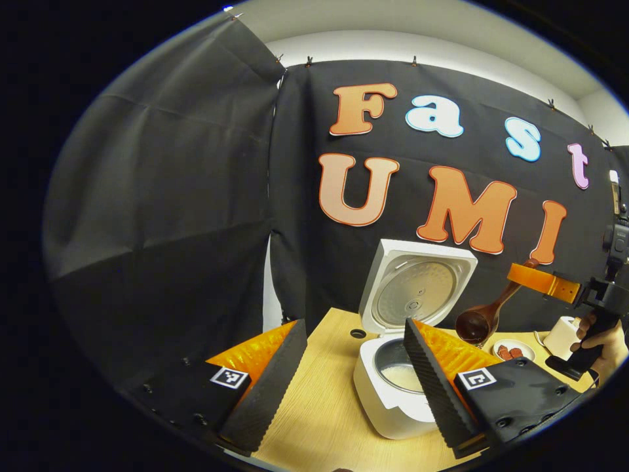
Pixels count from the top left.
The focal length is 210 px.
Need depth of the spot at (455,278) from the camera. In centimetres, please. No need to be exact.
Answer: Approx. 38 centimetres
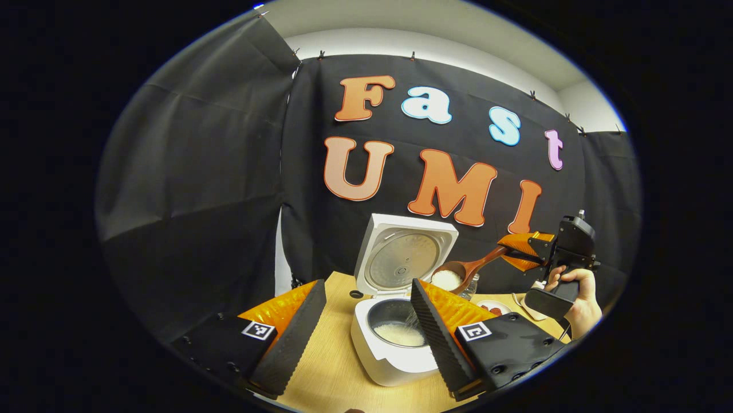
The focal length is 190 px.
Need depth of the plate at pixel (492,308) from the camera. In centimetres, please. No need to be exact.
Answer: Approx. 58 centimetres
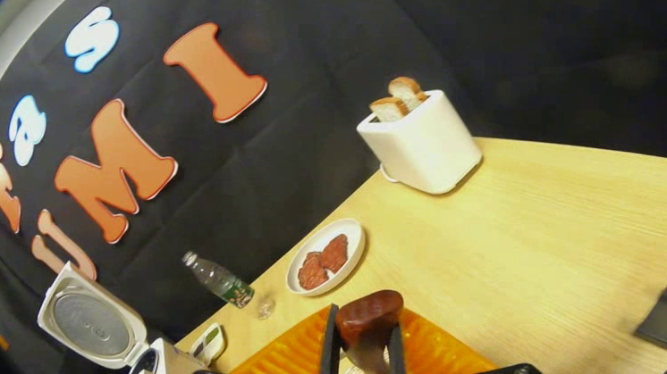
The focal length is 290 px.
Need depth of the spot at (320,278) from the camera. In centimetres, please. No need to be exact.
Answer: Approx. 51 centimetres
